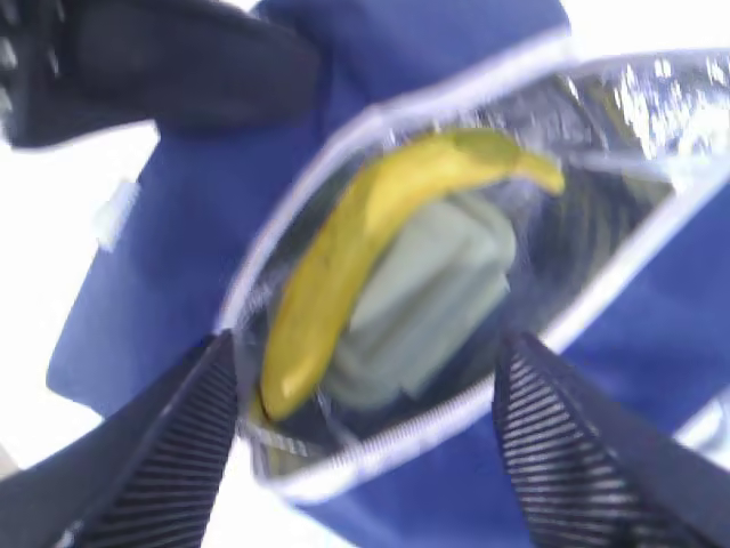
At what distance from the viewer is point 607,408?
0.286 ft

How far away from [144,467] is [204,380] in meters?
0.025

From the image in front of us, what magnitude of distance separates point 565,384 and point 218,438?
0.065 m

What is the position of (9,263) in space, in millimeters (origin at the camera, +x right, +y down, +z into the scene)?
(-210, 6, 331)

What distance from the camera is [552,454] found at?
0.297 feet

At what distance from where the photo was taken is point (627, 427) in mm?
82

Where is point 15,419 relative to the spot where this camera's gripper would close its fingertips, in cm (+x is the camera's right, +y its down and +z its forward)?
(-22.9, 8.3, 24.8)

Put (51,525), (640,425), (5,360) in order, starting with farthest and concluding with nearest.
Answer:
(5,360)
(640,425)
(51,525)

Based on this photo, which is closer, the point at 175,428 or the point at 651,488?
the point at 651,488

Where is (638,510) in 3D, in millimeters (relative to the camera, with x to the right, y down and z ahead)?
(31, 29, 64)

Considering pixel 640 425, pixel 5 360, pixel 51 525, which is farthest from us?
pixel 5 360

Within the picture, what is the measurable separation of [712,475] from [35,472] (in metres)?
0.085

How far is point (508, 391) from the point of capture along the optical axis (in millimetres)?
111

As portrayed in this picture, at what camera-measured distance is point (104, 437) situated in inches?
3.14

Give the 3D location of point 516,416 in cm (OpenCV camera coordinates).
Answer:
(2.8, 3.1, 10.7)

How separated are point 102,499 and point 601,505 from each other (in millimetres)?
61

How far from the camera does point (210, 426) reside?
0.338 ft

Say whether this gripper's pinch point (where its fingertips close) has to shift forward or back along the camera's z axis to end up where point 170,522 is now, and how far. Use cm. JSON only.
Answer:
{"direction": "back", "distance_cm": 3.6}

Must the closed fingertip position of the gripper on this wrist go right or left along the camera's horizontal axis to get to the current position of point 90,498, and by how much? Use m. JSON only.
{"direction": "left", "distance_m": 0.031}

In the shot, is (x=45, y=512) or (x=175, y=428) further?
(x=175, y=428)

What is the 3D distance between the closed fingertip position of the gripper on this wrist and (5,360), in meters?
0.333

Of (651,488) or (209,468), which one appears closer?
(651,488)

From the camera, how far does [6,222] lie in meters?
0.323

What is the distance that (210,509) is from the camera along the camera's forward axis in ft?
0.346

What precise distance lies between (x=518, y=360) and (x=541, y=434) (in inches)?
0.57

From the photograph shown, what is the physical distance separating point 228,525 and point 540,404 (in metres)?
0.318

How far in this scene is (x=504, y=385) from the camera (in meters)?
0.112
